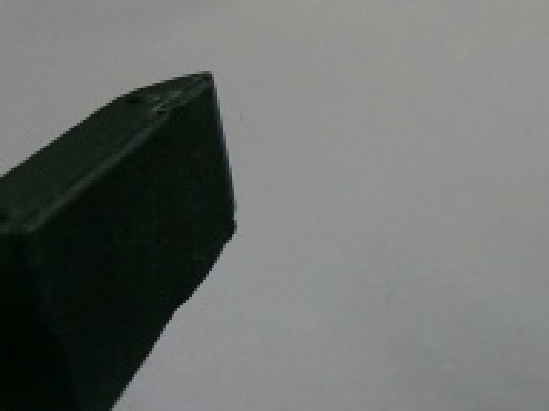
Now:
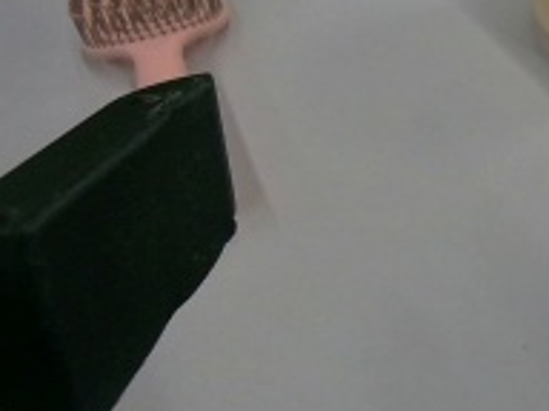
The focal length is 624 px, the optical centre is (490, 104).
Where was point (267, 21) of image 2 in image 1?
out of view
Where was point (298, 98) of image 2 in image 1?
[13, 23]
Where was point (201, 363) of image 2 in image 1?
out of view
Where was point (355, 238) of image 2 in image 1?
[78, 95]
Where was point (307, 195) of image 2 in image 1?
[24, 80]
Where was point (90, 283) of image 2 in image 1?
on the gripper
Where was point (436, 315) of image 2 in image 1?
hidden
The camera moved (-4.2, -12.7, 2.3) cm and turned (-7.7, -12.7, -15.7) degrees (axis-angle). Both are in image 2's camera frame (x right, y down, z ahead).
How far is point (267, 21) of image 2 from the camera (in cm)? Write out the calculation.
In image 1: out of view, so can't triangulate
Depth by eye ≈ 33.8 cm
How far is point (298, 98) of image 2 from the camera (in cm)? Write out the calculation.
In image 1: (13, 23)
Lens distortion: too large to triangulate
Depth by eye ≈ 29.7 cm
